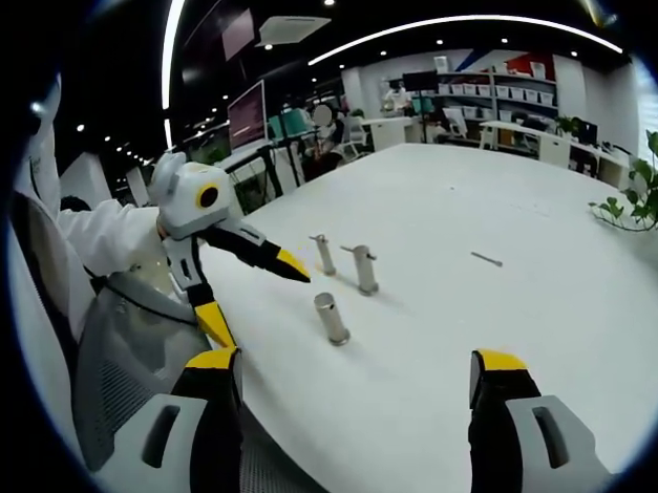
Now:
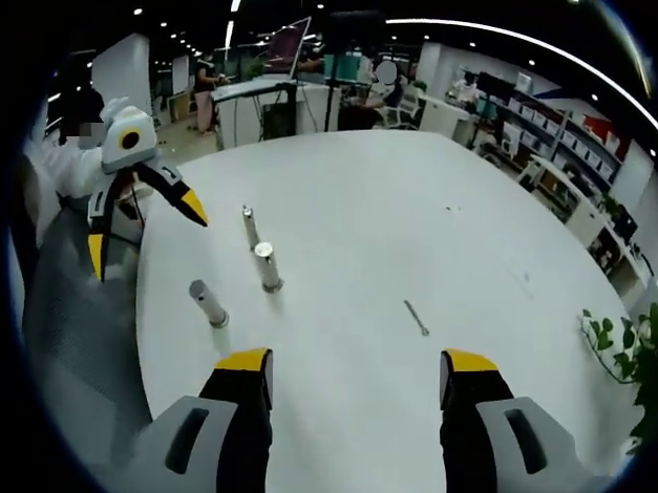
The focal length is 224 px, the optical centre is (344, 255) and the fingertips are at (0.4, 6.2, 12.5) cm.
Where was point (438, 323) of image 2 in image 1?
[503, 255]
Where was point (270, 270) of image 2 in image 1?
[367, 271]
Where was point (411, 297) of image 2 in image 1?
[474, 248]
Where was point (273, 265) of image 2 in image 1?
[371, 264]
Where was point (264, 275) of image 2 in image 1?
[360, 280]
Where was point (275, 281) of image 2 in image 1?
[372, 284]
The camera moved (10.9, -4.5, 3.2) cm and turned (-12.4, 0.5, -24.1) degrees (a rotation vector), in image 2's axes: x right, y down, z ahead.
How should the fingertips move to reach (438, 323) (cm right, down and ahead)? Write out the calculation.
In image 1: (503, 255)
Lens distortion: too large to triangulate
Depth by eye ≈ 25.2 cm
Right of the camera ≈ 11.6 cm
Down from the camera ≈ 8.5 cm
From the fingertips = (right, down, depth) − fingertips = (11.6, 8.5, 25.2) − (0.4, 6.2, 12.5) = (11.2, 2.3, 12.7) cm
Between the fingers? no
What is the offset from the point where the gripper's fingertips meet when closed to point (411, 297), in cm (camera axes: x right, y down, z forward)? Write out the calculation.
In image 1: (474, 248)
Lens distortion: too large to triangulate
Depth by eye ≈ 27.5 cm
Right of the camera ≈ 8.6 cm
Down from the camera ≈ 5.4 cm
From the fingertips = (right, down, depth) − fingertips = (8.6, 5.4, 27.5) − (0.4, 6.2, 12.5) = (8.2, -0.8, 15.0) cm
Between the fingers? no
